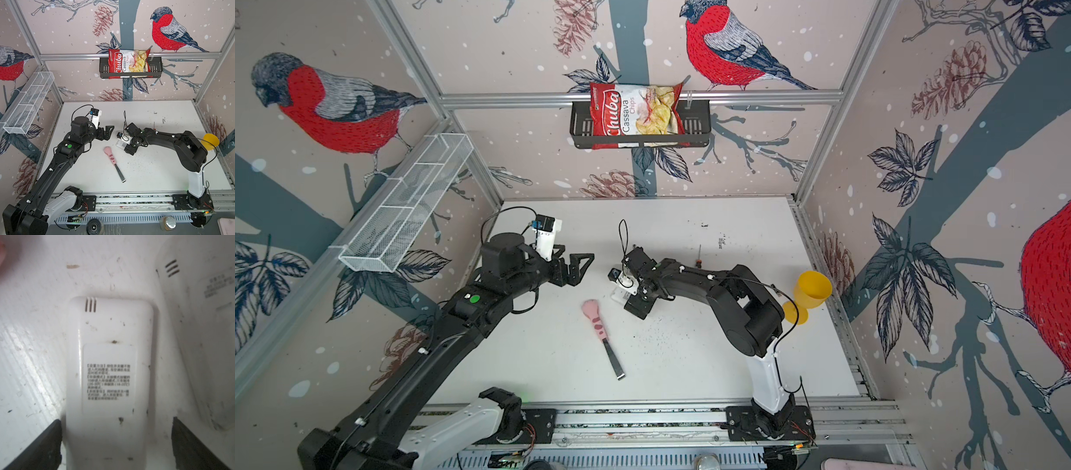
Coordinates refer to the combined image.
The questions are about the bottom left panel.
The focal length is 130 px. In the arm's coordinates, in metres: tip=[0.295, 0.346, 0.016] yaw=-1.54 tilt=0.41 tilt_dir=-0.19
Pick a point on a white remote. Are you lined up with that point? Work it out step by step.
White remote: at (107, 367)
Going straight down, the gripper lands at: (116, 425)
Error right in the picture ≈ -0.007 m
Error up in the picture ≈ 0.041 m
Picture right, in the arm's axes = (cos(yaw), sin(yaw)) = (cos(-1.54), sin(-1.54)) = (0.031, -1.000)
Picture up, in the arm's axes = (-sin(yaw), cos(yaw)) = (1.000, 0.031)
Move = error right × picture right + error up × picture up = -0.007 × (0.031, -1.000) + 0.041 × (1.000, 0.031) = (0.041, 0.008) m
New position = tip + move = (0.295, 0.346) + (0.041, 0.008) = (0.336, 0.354) m
Length of the move = √(0.041² + 0.008²) = 0.042 m
Lined up (within 0.02 m)? 0.042 ≥ 0.02, so no
